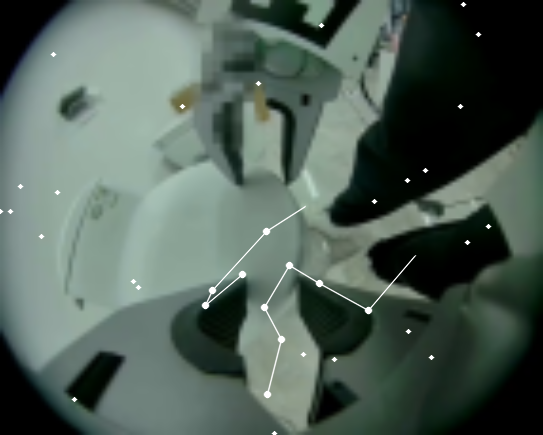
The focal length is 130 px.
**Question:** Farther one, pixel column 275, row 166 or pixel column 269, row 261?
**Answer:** pixel column 275, row 166

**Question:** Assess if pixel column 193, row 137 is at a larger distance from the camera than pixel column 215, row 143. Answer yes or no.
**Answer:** yes

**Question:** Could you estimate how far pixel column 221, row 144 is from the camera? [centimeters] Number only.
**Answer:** 11.1

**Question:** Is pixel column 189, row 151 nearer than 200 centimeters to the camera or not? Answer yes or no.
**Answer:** yes

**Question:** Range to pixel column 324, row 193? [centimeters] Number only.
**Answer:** 72.1

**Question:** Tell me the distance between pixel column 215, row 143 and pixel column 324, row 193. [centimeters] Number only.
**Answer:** 71.6

